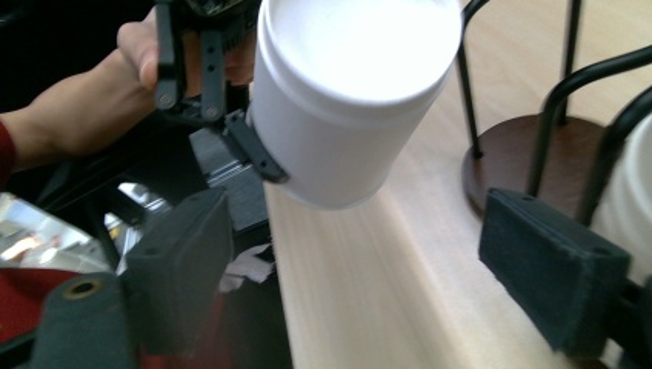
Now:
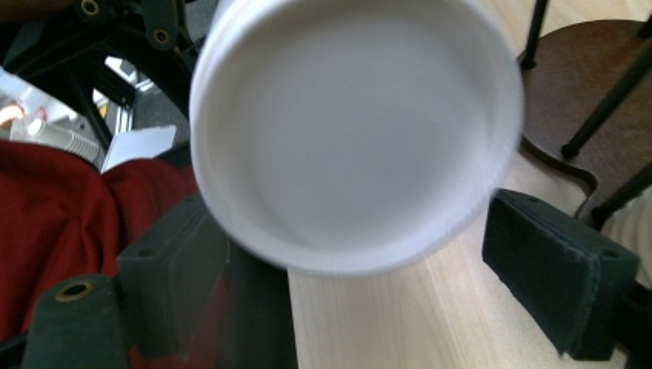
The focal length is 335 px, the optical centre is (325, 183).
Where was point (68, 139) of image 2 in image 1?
[77, 263]
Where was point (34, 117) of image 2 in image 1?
[47, 246]
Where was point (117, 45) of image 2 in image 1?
[134, 175]
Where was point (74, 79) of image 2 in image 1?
[90, 206]
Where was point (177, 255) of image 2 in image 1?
on the gripper
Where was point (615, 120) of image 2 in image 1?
[556, 192]
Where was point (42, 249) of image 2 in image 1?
out of view
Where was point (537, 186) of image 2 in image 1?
hidden
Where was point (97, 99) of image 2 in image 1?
[109, 222]
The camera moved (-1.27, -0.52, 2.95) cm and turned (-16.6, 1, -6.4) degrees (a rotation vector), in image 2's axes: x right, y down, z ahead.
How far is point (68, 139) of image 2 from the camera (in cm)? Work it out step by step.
Same point in image 1: (77, 263)
Lens distortion: small
With the camera's turn undone = (77, 263) rotated by (16.6, -1, 6.4) degrees = (70, 137)
Shift in x = 70 − 68 = 2 px, too small to triangulate
Depth ≈ 131.0 cm
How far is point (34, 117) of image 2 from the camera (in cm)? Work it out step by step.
Same point in image 1: (47, 246)
Lens distortion: small
With the camera's turn undone = (47, 246) rotated by (16.6, -1, 6.4) degrees = (37, 116)
Shift in x = 37 − 34 = 3 px, too small to triangulate
Depth ≈ 154.5 cm
